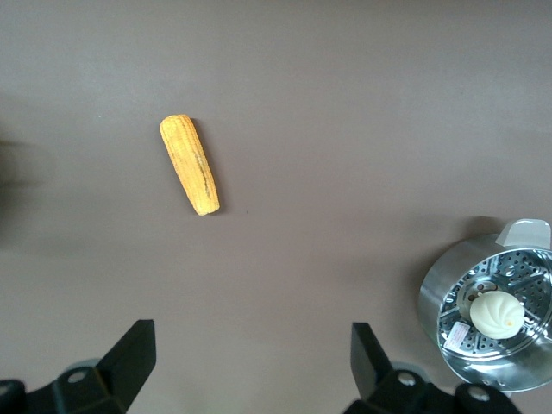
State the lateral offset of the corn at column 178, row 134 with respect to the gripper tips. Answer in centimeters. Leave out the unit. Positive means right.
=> -12.8
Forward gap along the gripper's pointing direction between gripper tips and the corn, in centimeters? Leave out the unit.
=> 33.2
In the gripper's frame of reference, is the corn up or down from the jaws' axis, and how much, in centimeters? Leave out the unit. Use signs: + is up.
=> +12.9
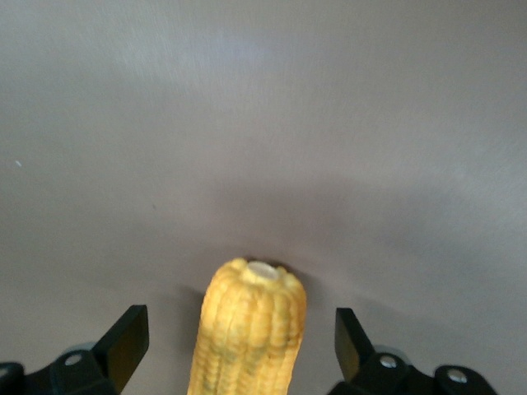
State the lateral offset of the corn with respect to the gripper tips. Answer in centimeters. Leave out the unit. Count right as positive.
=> +0.5
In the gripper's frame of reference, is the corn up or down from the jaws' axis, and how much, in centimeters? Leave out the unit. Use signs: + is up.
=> +1.4
